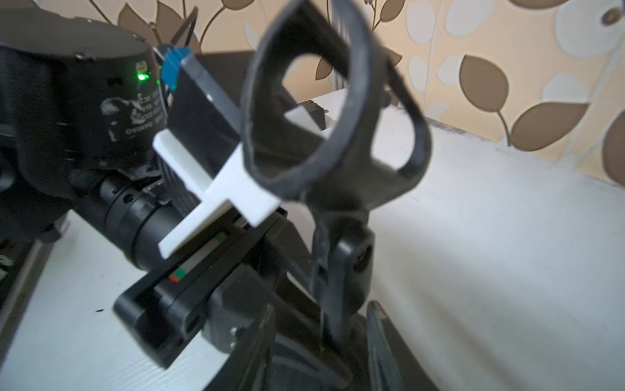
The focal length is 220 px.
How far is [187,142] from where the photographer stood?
0.259ft

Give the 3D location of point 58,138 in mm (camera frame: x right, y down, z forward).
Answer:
(-139, -26, 117)

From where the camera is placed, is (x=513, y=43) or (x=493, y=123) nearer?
(x=513, y=43)

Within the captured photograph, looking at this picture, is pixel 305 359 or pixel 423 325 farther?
pixel 423 325

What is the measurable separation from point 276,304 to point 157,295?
0.054 metres

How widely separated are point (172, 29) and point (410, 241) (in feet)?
2.077

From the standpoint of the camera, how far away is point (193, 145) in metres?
0.078

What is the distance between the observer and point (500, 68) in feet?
1.226

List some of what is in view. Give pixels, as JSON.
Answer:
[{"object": "black plastic microphone clip", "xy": [341, 176]}]

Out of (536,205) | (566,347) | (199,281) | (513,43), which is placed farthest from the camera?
(513,43)

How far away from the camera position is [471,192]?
1.037ft

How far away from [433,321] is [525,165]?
0.307 meters

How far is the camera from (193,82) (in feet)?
0.217

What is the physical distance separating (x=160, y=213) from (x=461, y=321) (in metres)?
0.252

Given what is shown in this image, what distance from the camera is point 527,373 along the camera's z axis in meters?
0.167

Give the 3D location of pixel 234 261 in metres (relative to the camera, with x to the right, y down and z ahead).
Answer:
(-0.045, 0.035, 0.118)

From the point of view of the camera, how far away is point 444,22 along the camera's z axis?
16.59 inches

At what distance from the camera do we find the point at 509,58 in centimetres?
35.9
